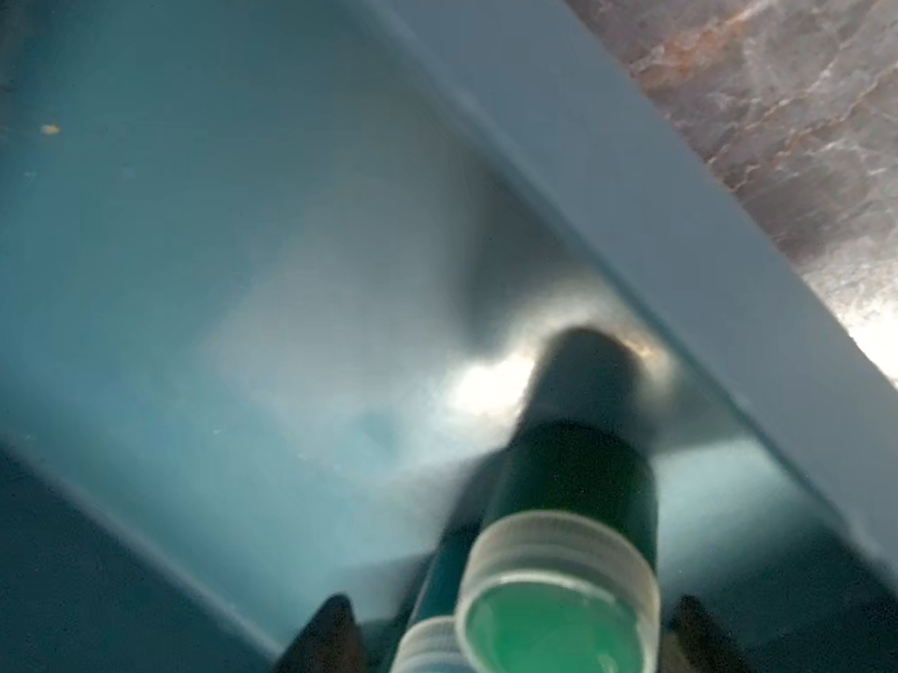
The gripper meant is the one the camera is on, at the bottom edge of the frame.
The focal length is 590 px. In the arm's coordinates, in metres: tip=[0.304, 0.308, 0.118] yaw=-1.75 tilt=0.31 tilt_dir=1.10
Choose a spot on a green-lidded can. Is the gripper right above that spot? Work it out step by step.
Green-lidded can: pixel (559, 643)
Where the gripper would land: (515, 615)
Offset right in the picture ≈ 0.008 m
Offset up in the picture ≈ -0.004 m
Picture right, in the arm's axes = (cos(yaw), sin(yaw)) = (cos(-1.75), sin(-1.75)) = (-0.178, -0.984)
Picture up, in the arm's axes = (-sin(yaw), cos(yaw)) = (0.984, -0.178)
Move = offset right * picture right + offset up * picture up = 0.008 * (-0.178, -0.984) + (-0.004) * (0.984, -0.178) = (-0.005, -0.007) m
Goal = tip + move = (0.304, 0.308) + (-0.005, -0.007) = (0.299, 0.301) m
Length of the move = sqrt((-0.005)^2 + (-0.007)^2) = 0.009 m
Lined up (within 0.02 m)? 0.009 < 0.02, so yes
